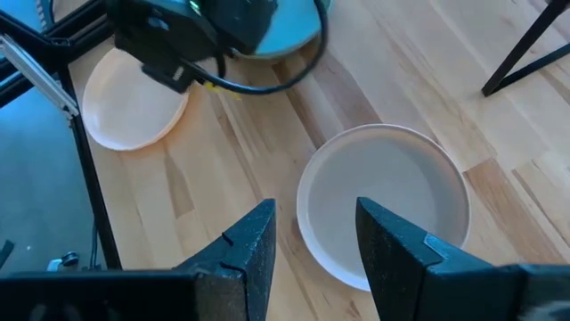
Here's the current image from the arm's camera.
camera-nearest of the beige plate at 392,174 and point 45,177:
the beige plate at 392,174
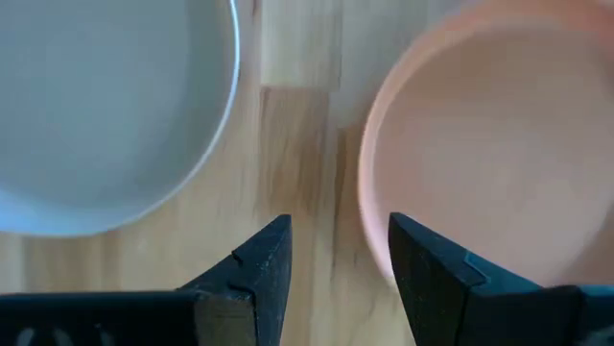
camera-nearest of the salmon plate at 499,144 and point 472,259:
point 472,259
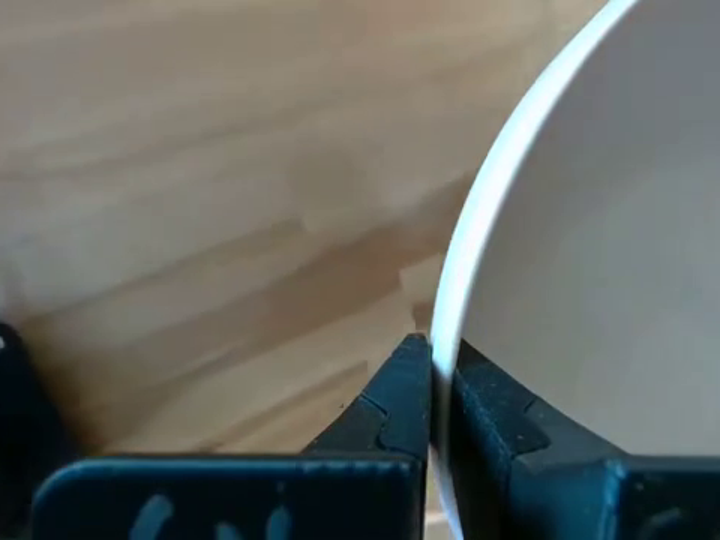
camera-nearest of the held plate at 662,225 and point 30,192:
the held plate at 662,225
